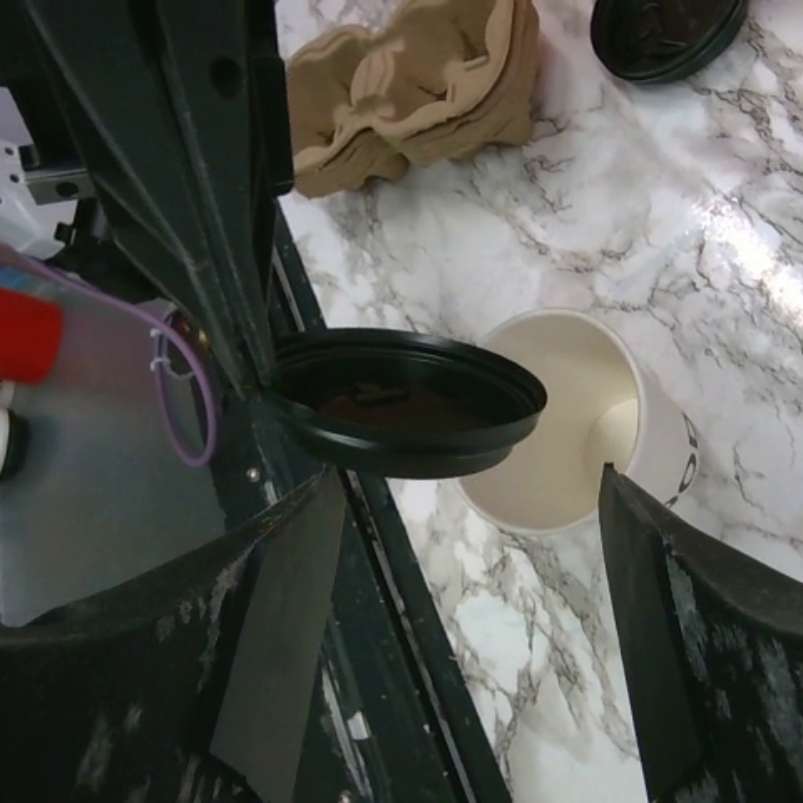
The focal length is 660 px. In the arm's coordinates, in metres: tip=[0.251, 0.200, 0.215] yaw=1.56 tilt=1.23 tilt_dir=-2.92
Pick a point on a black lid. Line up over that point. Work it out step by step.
Black lid: pixel (646, 40)
Going straight down, the gripper lands at: (714, 545)
Gap right in the picture ~ -0.002 m
Gap up in the picture ~ 0.286 m
Picture right, in the arm's axes = (cos(yaw), sin(yaw)) = (cos(1.56), sin(1.56)) = (0.011, 1.000)
Picture up, in the arm's axes = (-sin(yaw), cos(yaw)) = (-1.000, 0.011)
Move = gap right * picture right + gap up * picture up = -0.002 * (0.011, 1.000) + 0.286 * (-1.000, 0.011) = (-0.286, 0.001) m
Goal = tip + move = (0.251, 0.200) + (-0.286, 0.001) = (-0.035, 0.201) m
Distance to move = sqrt((-0.286)**2 + 0.001**2) = 0.286 m
Lined up before moving (within 0.02 m)? 0.286 >= 0.02, so no
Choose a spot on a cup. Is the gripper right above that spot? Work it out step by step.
Cup: pixel (609, 414)
Going straight down, the gripper lands at: (714, 545)
Gap right in the picture ~ -0.044 m
Gap up in the picture ~ 0.070 m
Picture right, in the arm's axes = (cos(yaw), sin(yaw)) = (cos(1.56), sin(1.56)) = (0.011, 1.000)
Picture up, in the arm's axes = (-sin(yaw), cos(yaw)) = (-1.000, 0.011)
Move = gap right * picture right + gap up * picture up = -0.044 * (0.011, 1.000) + 0.070 * (-1.000, 0.011) = (-0.070, -0.043) m
Goal = tip + move = (0.251, 0.200) + (-0.070, -0.043) = (0.181, 0.157) m
Distance to move = sqrt((-0.070)**2 + (-0.043)**2) = 0.082 m
Lined up (within 0.02 m)? 0.082 >= 0.02, so no
